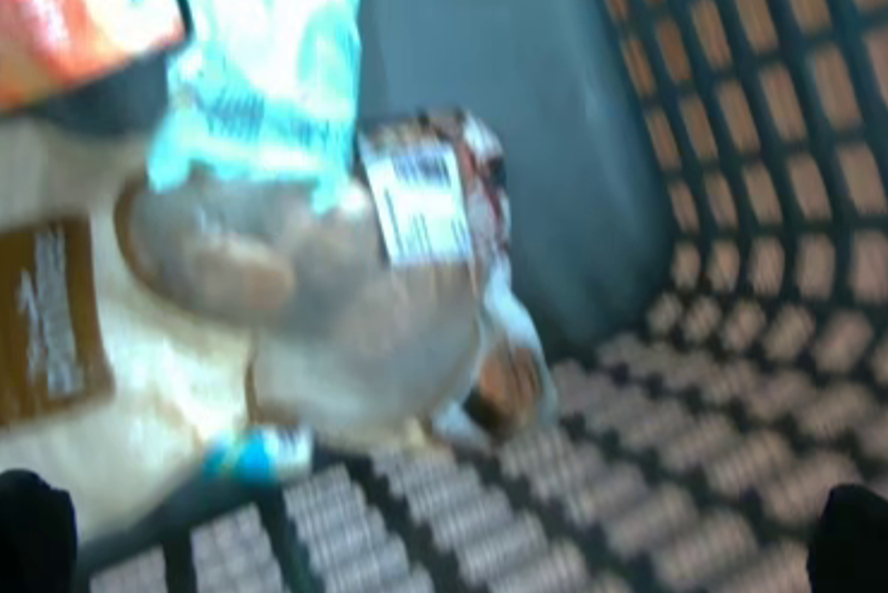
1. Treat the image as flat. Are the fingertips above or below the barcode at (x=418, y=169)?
The fingertips appear below the barcode at (x=418, y=169) in the image.
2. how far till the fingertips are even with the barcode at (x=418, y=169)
About 234mm, forward only.
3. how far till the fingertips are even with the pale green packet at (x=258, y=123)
About 223mm, forward only.
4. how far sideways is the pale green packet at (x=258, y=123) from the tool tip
69mm to the left to line up with the pale green packet at (x=258, y=123).
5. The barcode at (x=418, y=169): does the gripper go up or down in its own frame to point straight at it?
To aim directly at the barcode at (x=418, y=169), the end effector must shift, in its own frame, down.
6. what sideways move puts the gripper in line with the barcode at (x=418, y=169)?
About 7mm to the left, I think.
